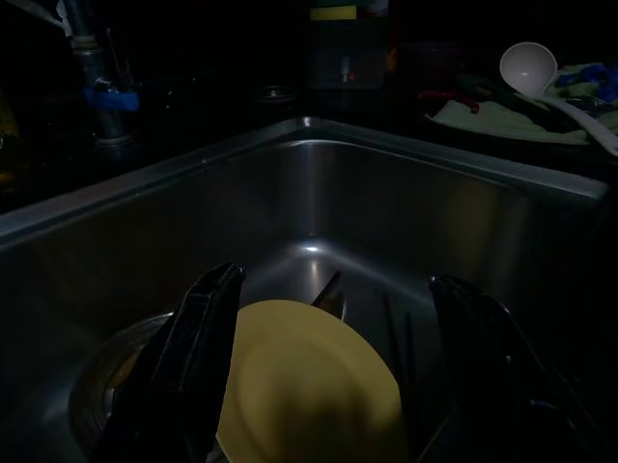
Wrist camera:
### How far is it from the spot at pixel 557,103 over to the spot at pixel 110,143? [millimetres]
Around 525 millimetres, point to point.

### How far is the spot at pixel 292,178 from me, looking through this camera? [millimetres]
It's 549 millimetres away.

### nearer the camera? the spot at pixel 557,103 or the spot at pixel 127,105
That's the spot at pixel 127,105.

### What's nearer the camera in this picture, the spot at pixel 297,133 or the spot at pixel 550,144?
The spot at pixel 550,144 is nearer the lens.

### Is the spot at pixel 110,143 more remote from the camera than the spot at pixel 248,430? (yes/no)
Yes

